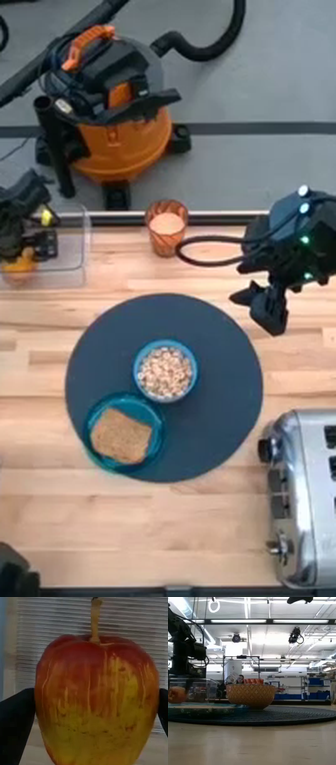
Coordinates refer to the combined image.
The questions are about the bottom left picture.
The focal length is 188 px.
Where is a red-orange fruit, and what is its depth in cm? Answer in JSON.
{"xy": [96, 707], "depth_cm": 8.1}
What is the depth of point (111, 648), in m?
0.09
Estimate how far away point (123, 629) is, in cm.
14.1
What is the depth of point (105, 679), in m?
0.08
